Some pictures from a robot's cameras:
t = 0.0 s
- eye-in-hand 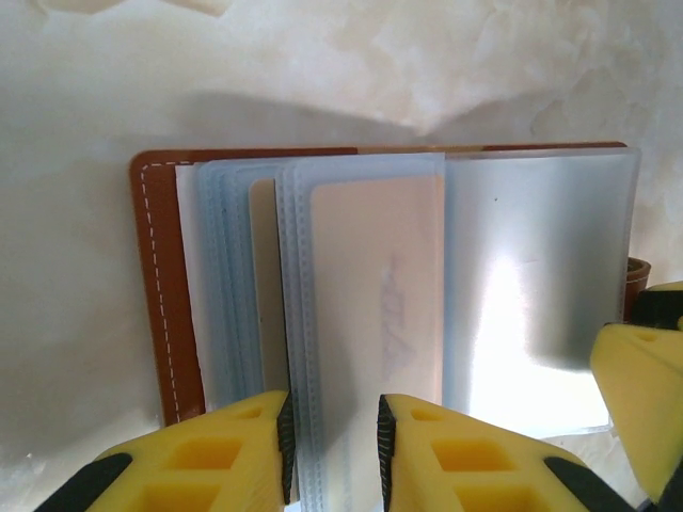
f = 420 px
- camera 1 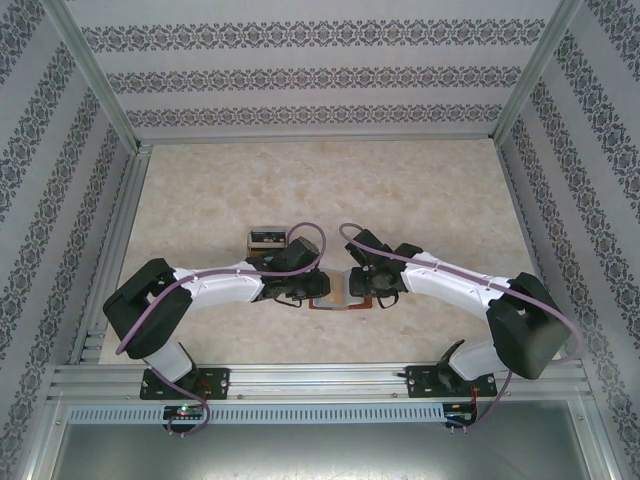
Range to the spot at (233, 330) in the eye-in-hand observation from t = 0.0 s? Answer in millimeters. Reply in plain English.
About 101 mm.
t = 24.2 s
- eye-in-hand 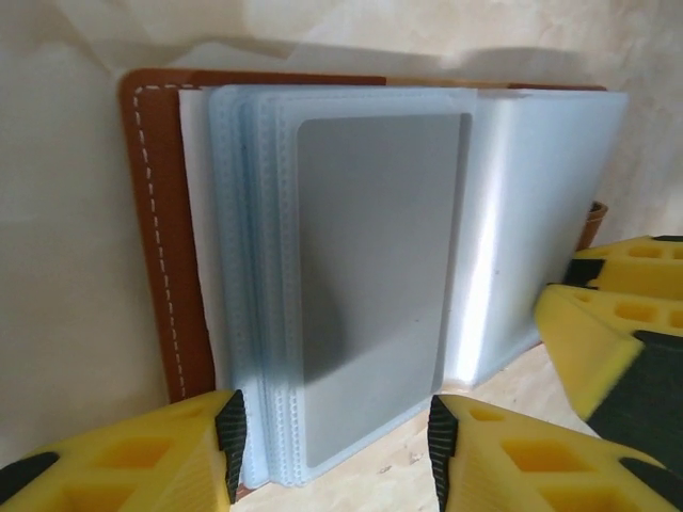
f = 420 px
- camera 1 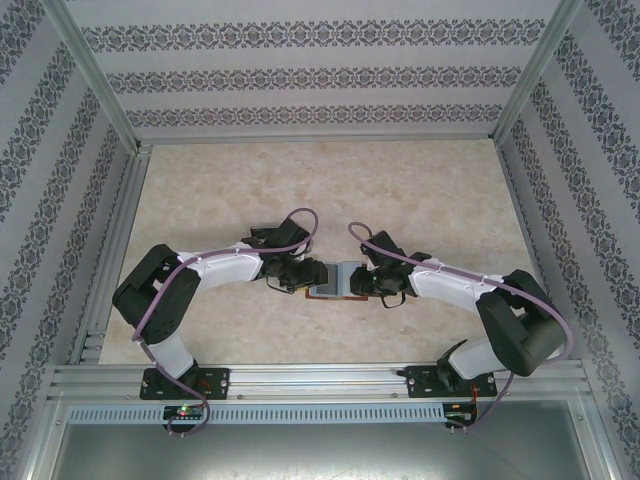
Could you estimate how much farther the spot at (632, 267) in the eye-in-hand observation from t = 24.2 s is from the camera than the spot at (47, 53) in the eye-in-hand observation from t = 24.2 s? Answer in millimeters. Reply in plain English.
It's 80 mm deeper.
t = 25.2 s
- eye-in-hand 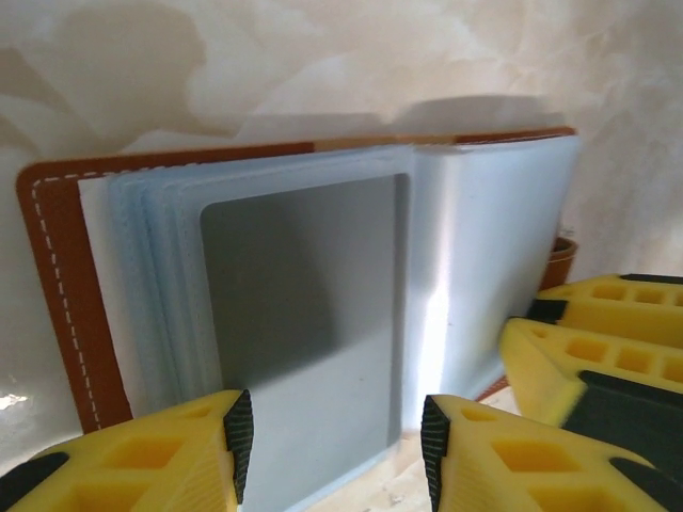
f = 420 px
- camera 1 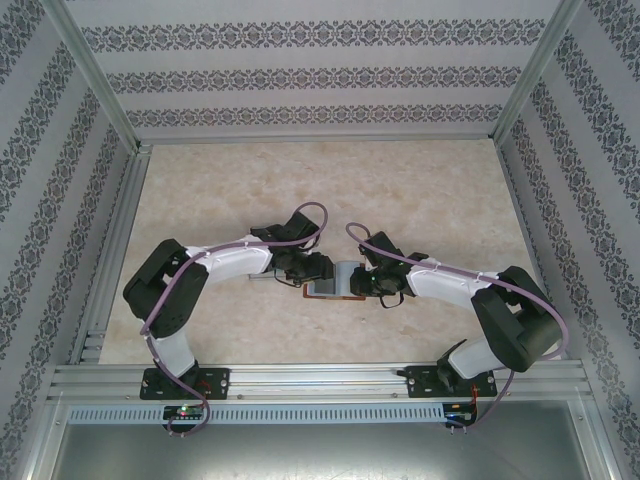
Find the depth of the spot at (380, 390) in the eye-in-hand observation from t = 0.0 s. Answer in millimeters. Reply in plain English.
The camera is 100 mm from the spot at (380, 390) in the eye-in-hand observation from t = 0.0 s.
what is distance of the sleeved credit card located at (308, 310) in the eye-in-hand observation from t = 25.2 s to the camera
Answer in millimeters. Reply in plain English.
Close to 101 mm.
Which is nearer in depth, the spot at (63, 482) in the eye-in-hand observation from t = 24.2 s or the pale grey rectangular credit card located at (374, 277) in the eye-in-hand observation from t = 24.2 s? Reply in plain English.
It's the spot at (63, 482) in the eye-in-hand observation from t = 24.2 s.
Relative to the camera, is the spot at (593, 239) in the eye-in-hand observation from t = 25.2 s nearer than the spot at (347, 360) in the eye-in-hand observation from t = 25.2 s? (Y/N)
N.
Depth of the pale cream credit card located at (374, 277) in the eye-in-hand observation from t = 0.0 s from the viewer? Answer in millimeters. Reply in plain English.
I'd estimate 94 mm.
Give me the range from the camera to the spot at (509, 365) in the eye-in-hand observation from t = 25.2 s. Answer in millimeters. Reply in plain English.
I'd estimate 142 mm.
